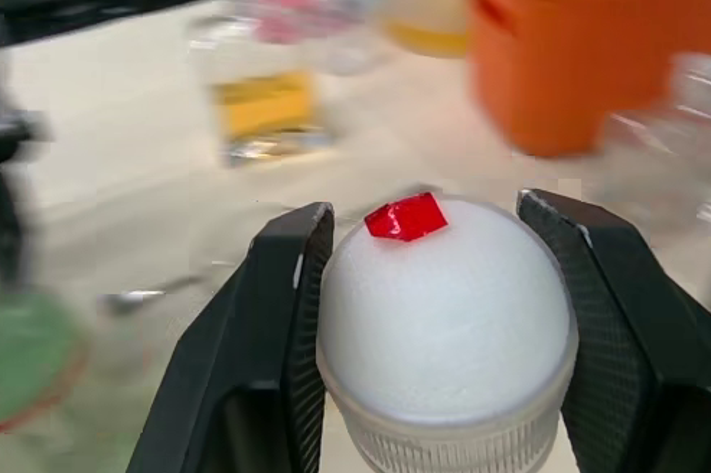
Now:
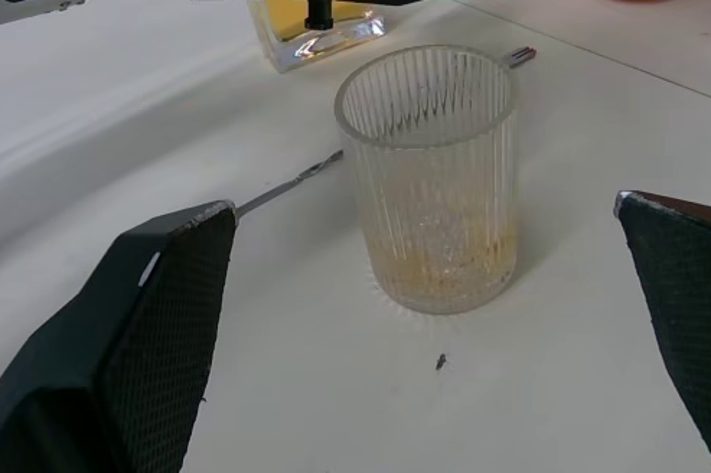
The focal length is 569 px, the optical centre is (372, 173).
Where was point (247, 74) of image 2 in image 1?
[203, 164]
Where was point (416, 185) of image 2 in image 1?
hidden
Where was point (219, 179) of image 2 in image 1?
[151, 261]
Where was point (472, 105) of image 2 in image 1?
hidden
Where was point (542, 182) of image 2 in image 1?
hidden
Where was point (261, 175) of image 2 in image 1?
[184, 264]
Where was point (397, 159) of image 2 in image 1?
hidden
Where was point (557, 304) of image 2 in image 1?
hidden
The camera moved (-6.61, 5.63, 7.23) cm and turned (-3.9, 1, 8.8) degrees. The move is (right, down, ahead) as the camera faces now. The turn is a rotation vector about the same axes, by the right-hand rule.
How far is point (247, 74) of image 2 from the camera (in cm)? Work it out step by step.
Match in image 1: (203, 164)
Lens distortion: small
With the camera's turn undone = (203, 164) rotated by (3.9, -1, -8.8) degrees = (189, 152)
Parallax in y = 152 - 74 = 78 px
Pixels from centre = 152 - 173 = -21 px
Depth = (focal length · move down - pixels from centre · move ahead) / parallax = (569 · 5.63 - (-21) · 7.23) / 78 = (3203.47 - (-151.83)) / 78 = 3355.3 / 78 = 43.0 cm
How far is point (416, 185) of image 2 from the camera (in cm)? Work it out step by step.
Match in image 1: hidden, so can't triangulate
Depth by eye ≈ 19.8 cm
